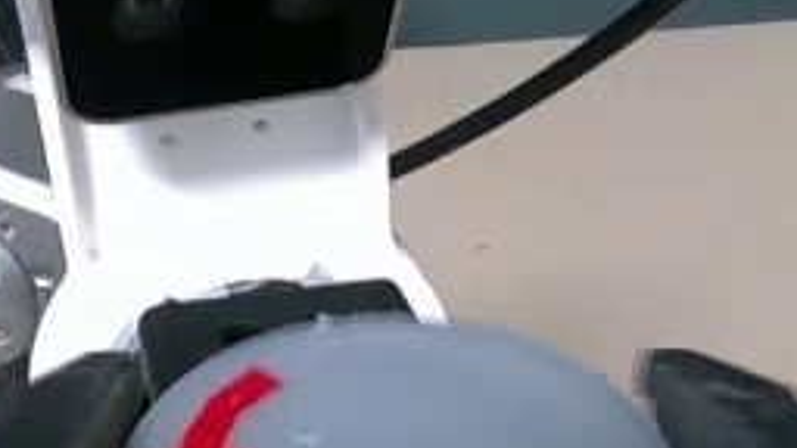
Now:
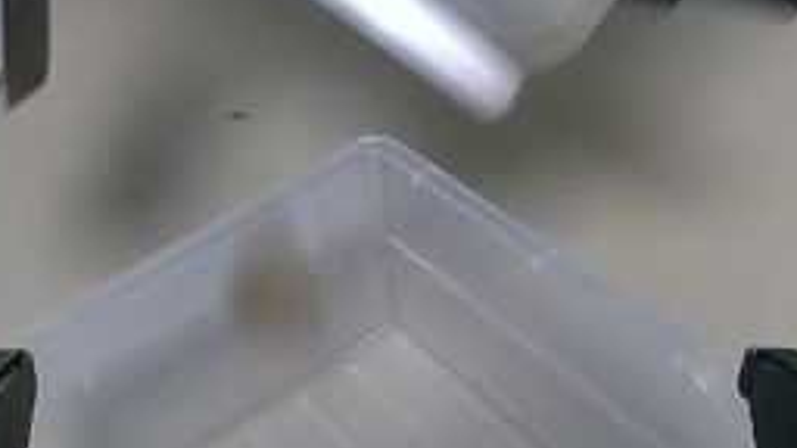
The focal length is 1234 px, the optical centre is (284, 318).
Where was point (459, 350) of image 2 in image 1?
out of view
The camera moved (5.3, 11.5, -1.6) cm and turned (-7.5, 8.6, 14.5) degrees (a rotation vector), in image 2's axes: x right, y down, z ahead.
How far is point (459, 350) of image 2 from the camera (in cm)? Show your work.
In image 1: out of view, so can't triangulate
Depth by eye ~ 26.3 cm
